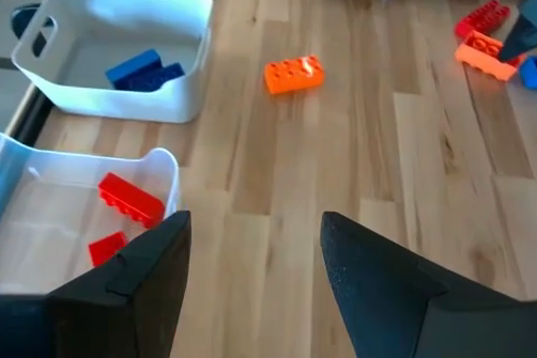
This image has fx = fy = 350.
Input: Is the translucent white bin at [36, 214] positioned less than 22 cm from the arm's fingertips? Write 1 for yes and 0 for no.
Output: 0
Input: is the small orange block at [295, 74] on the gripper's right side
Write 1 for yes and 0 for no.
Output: 1
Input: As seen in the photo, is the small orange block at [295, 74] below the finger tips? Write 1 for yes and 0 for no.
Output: 0
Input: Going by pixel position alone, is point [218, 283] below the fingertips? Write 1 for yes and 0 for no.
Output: 1
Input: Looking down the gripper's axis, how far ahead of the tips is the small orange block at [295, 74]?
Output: 0.316 m
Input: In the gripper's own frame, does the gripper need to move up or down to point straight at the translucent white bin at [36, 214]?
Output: down
